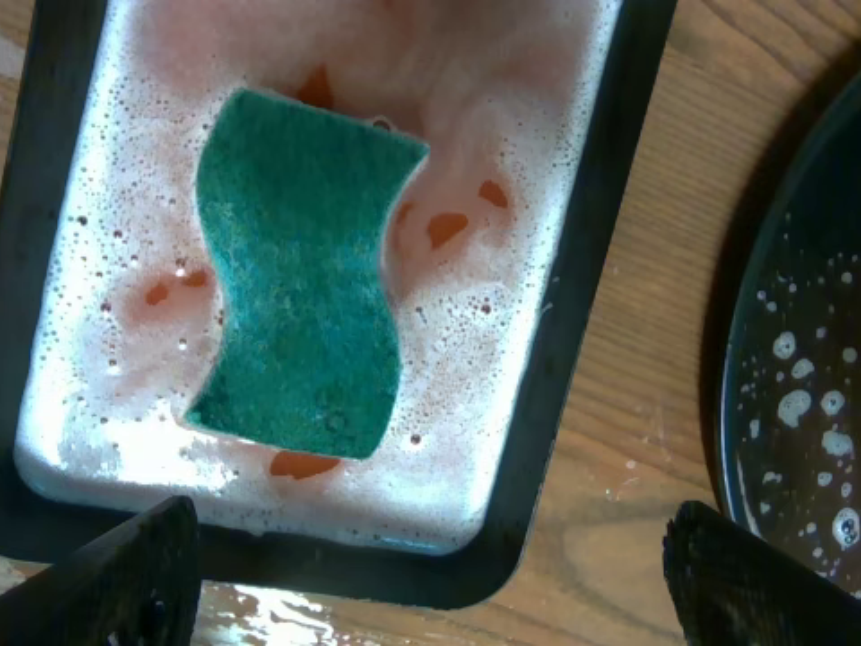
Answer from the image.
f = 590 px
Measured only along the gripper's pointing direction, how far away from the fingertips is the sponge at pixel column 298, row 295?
10.7 centimeters
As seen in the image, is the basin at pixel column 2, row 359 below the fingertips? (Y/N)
N
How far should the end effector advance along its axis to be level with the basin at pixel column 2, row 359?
8.9 centimeters
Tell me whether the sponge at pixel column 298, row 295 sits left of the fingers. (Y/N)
Y
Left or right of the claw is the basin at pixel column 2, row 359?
left
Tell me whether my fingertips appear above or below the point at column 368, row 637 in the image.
above
